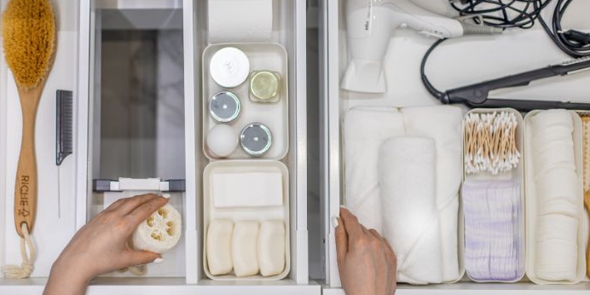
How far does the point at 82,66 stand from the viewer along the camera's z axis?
3.16 ft

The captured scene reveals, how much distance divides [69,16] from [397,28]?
652 millimetres

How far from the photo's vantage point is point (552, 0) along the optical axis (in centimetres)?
108

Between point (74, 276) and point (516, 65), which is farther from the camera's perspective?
point (516, 65)

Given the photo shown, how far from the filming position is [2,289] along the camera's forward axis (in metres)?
0.95

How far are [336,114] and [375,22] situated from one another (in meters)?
0.20

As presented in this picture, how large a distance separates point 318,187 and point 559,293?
0.48 m

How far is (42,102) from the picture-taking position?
1069 millimetres

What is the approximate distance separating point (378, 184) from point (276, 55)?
33 cm

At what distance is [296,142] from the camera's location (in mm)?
947

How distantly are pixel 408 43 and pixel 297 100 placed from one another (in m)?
0.29

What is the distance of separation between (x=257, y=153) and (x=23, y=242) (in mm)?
477

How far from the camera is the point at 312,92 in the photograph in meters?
1.10

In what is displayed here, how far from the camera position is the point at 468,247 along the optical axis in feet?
3.17

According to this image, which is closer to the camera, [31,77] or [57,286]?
[57,286]

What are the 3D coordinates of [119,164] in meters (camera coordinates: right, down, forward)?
(-0.36, 0.03, 1.10)

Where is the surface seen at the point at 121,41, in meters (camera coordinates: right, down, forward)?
(-0.36, -0.22, 1.12)

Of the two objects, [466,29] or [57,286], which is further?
[466,29]

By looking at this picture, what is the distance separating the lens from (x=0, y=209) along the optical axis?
1058mm

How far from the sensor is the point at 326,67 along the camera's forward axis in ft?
3.13

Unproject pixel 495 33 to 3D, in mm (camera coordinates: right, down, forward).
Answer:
(401, -227, 1068)
